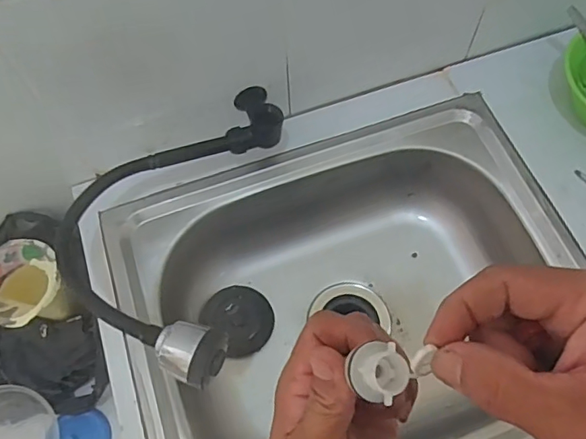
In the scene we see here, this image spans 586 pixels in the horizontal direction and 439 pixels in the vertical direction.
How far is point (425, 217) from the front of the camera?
69.4 centimetres

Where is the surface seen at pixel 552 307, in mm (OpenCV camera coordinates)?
(104, 35, 206)

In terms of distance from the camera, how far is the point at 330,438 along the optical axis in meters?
0.25

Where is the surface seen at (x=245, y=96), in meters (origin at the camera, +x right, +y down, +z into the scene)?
(-0.056, -0.144, 0.603)

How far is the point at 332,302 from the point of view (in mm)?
681

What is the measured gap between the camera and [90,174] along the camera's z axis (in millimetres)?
615

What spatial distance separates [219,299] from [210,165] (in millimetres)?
174

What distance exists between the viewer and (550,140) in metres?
0.63

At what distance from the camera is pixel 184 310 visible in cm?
63.9

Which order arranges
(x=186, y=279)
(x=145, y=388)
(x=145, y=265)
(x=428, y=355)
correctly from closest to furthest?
(x=428, y=355) < (x=145, y=388) < (x=145, y=265) < (x=186, y=279)

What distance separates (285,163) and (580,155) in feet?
1.18

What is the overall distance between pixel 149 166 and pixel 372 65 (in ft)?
1.04

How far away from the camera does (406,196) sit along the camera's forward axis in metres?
0.69

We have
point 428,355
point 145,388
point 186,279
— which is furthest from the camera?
point 186,279

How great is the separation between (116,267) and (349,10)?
0.42 m

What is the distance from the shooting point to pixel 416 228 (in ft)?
2.30

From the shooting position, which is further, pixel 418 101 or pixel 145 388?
pixel 418 101

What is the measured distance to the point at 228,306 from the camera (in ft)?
2.18

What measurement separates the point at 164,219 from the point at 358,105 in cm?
29.1

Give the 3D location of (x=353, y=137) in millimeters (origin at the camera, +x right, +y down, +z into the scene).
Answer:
(78, -106, 664)

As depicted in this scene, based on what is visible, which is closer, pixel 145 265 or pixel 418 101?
pixel 145 265

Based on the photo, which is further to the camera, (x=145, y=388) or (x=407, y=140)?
(x=407, y=140)

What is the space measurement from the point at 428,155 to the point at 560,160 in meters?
0.15
